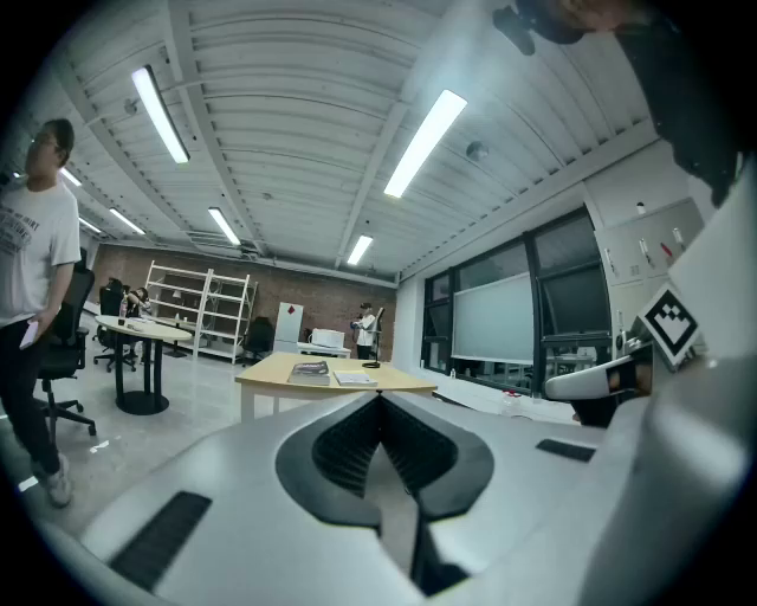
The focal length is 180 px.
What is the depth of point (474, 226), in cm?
253.9
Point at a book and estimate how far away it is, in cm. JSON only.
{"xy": [309, 373], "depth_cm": 74.9}
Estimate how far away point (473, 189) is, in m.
1.880
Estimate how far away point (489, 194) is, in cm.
188.9
